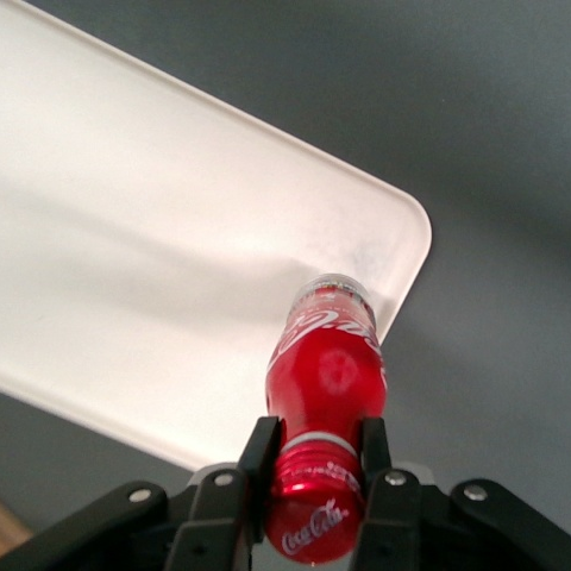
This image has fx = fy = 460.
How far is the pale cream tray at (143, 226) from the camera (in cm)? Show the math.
Physical size ≈ 27.3 cm
Edge pixels: (50, 410), (207, 97)
Size in pixels = √((207 − 50)² + (410 − 97)²) = 350 px
Depth = focal length × physical size ÷ size in pixels = 460 × 27.3 ÷ 350 = 35.9 cm
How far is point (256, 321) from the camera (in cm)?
35.6
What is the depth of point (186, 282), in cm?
34.8
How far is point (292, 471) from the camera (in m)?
0.11
